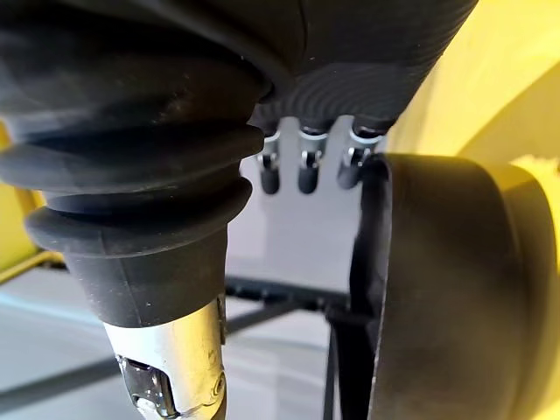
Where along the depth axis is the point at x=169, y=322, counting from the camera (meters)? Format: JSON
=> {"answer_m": 0.073}
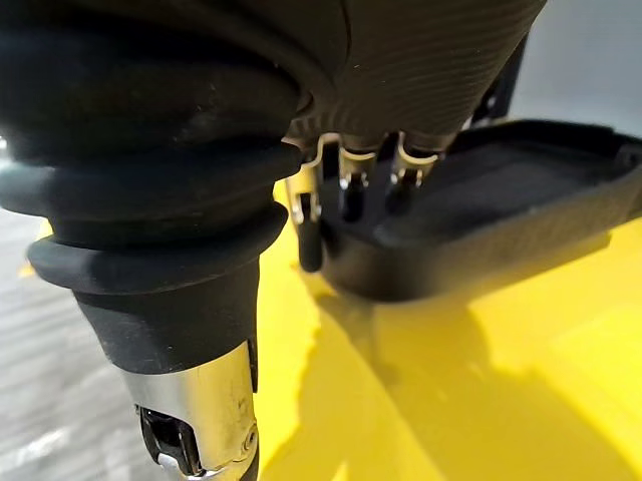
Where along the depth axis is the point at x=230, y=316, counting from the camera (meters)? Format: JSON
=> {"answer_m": 0.064}
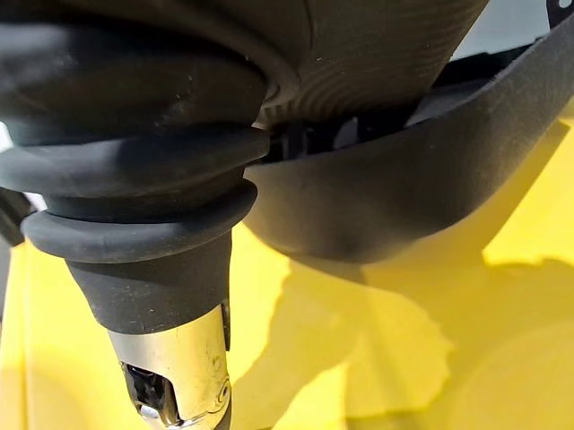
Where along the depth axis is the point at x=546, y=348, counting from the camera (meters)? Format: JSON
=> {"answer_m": 0.103}
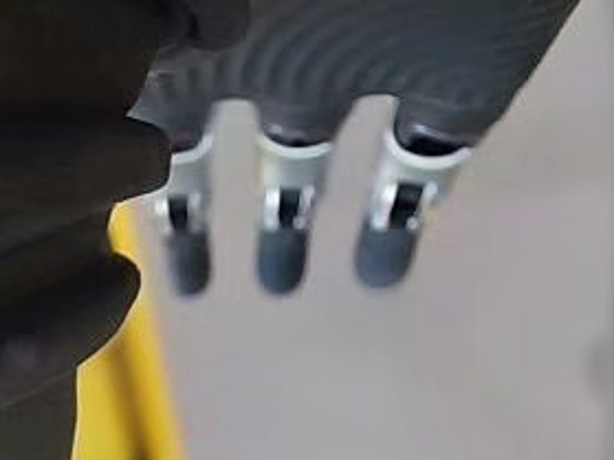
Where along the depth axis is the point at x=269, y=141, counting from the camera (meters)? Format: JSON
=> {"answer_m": 0.140}
